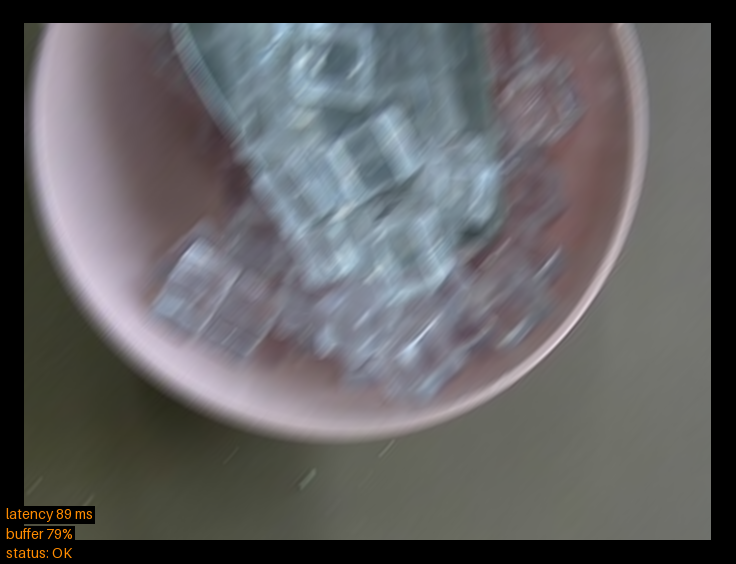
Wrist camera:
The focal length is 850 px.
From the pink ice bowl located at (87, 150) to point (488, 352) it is 6 in.
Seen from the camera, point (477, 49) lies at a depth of 11 in.
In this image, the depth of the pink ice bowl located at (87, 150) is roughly 12 in.
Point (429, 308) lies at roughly 12 in from the camera.
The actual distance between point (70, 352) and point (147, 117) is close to 5 in.
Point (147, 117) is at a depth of 13 in.
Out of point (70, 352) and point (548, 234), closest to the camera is point (548, 234).
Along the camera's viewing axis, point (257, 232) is 13 in out.
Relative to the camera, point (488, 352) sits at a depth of 12 in.
